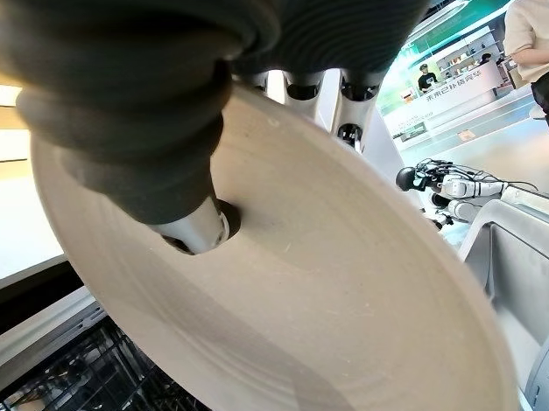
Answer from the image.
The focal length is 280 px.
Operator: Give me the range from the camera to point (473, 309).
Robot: Approximately 73 millimeters.
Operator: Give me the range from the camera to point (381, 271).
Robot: Approximately 94 millimeters.
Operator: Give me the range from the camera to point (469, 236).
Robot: Approximately 447 millimeters.
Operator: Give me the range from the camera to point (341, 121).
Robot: Approximately 142 millimeters.
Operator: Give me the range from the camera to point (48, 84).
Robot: Approximately 43 millimeters.
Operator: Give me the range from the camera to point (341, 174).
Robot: Approximately 70 millimeters.
